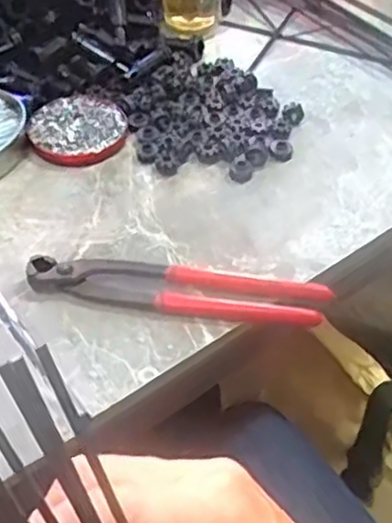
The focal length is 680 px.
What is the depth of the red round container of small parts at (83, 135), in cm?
58.4
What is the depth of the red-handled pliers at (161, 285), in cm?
46.8
